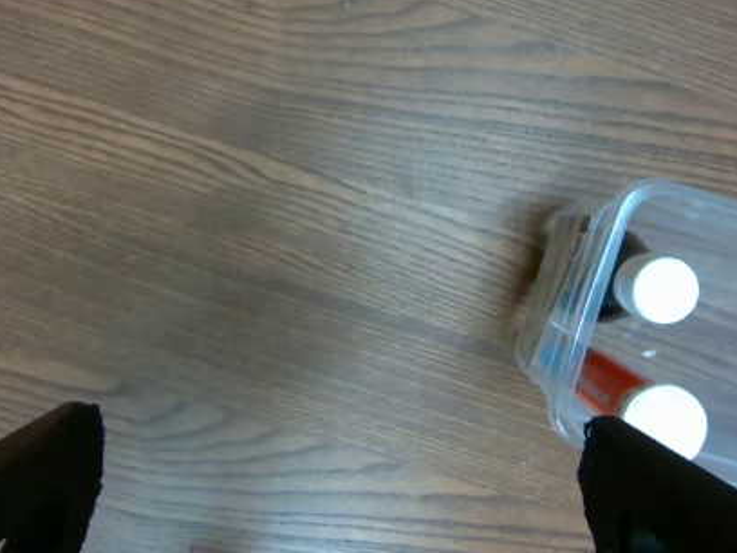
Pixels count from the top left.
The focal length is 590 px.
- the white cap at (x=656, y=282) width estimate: 1.4 inches
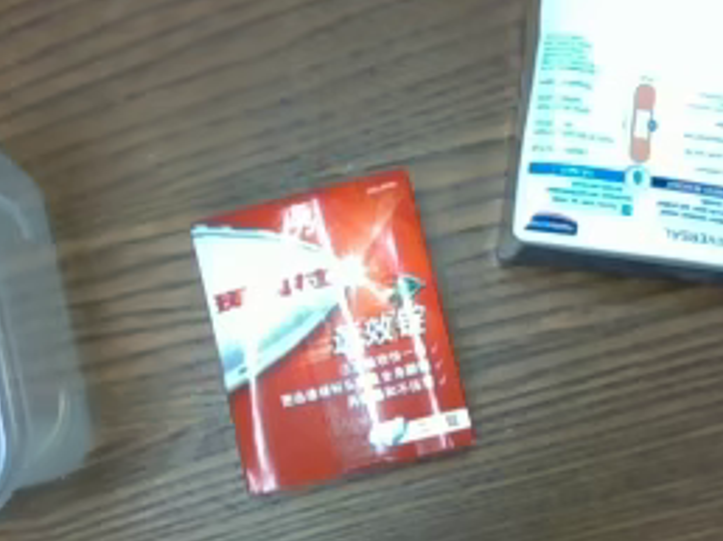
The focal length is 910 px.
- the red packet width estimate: 2.7 inches
